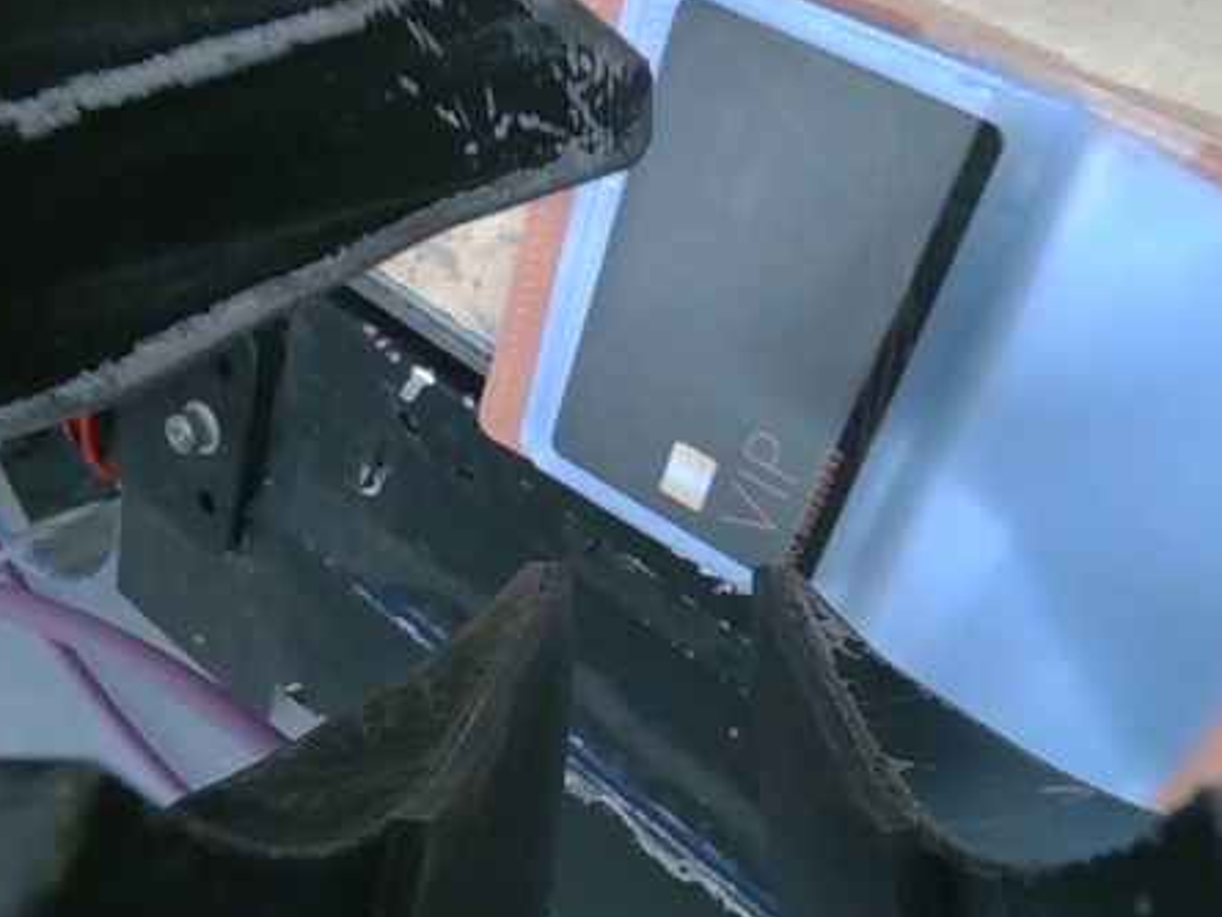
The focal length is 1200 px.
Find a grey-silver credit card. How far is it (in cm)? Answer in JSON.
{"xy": [807, 183], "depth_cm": 18.1}
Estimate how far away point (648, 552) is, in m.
0.233
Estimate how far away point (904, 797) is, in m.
0.077
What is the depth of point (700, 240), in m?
0.194
